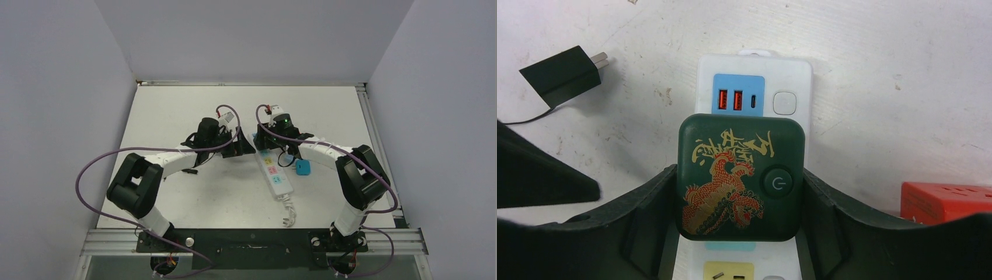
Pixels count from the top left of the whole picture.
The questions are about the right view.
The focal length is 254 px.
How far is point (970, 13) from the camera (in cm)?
16.9
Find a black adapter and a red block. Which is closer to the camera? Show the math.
Black adapter: at (559, 74), depth ≈ 20.3 cm
Red block: at (946, 202), depth ≈ 12.5 cm
Depths: 12.5 < 20.3
Closer to the camera: red block
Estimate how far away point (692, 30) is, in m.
0.220
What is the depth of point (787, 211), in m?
0.111
